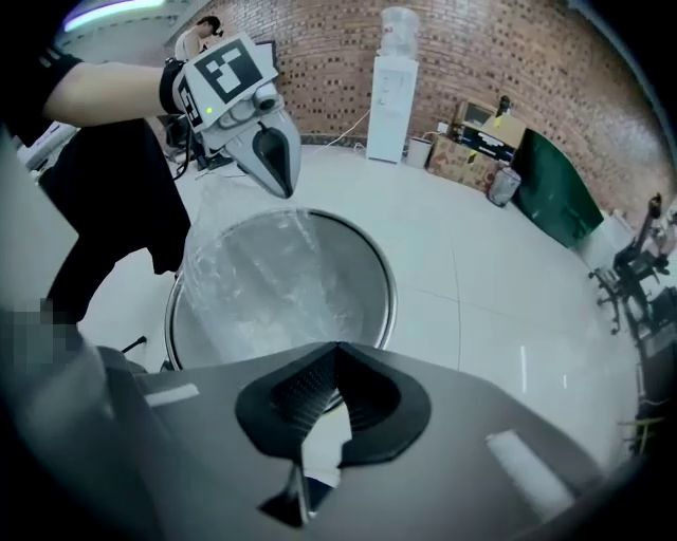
Query: How much extra distance from the camera does point <354, 205> have compared with point <280, 178>?
A: 571 mm
B: 360 mm
Result: A
Query: What's the depth of point <253, 175> in this frame?
A: 1361 mm
B: 339 mm
C: 169 mm
D: 679 mm
Result: C
Query: Seen from the camera, which is farther off, point <353, 216> or point <478, 203>?
A: point <478, 203>
B: point <353, 216>
Result: A
Query: I want to know how far point <487, 240> is from the camera.
A: 328 mm
B: 649 mm
Result: B
Query: Report the depth value at point <352, 204>.
A: 3670 mm
B: 774 mm
C: 1685 mm
Result: B
Query: Point <478, 203> and point <353, 216>: distance?
A: 465 mm
B: 218 mm
C: 103 mm
D: 989 mm
Result: D
